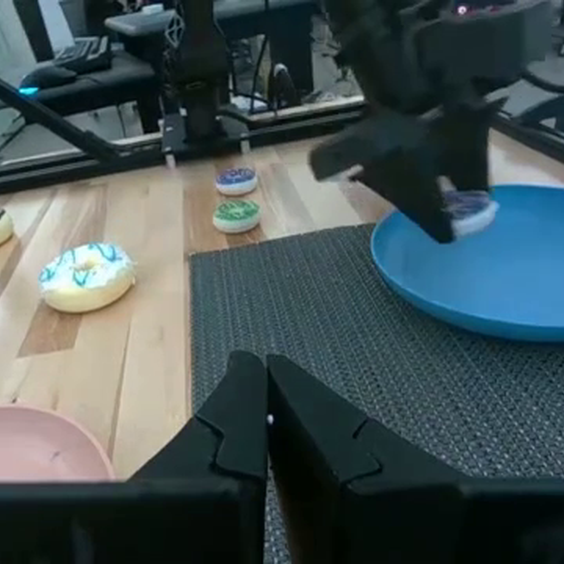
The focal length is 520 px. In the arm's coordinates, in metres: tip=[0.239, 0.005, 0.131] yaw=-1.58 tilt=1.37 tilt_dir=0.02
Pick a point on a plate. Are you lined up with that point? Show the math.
Plate: at (558, 282)
Where the gripper would land if it went straight down: below the image
Gap right in the image ≈ 0.216 m
Gap up in the image ≈ 0.223 m
Image right, in the arm's axes = (cos(yaw), sin(yaw)) = (cos(-1.58), sin(-1.58)) = (-0.009, -1.000)
Image up, in the arm's axes = (-sin(yaw), cos(yaw)) = (1.000, -0.009)
Move = gap right × image right + gap up × image up = 0.216 × (-0.009, -1.000) + 0.223 × (1.000, -0.009) = (0.221, -0.218) m
New position = tip + move = (0.239, 0.005) + (0.221, -0.218) = (0.460, -0.213) m
Length of the move = √(0.221² + (-0.218)²) = 0.310 m
Lined up (within 0.02 m)? 0.310 ≥ 0.02, so no
